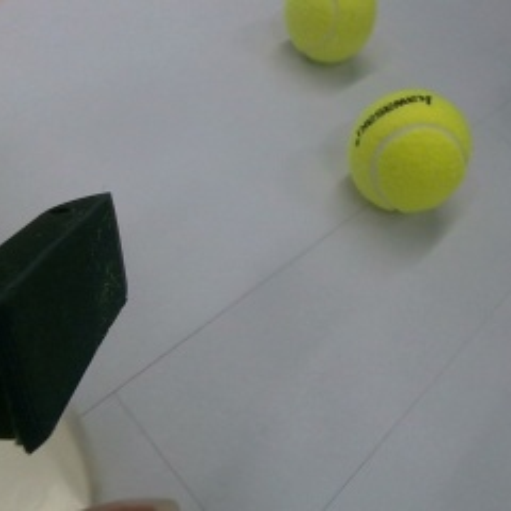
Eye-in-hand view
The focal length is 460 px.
The breadth of the tennis ball at pixel (409, 143) is about 6.3 centimeters.
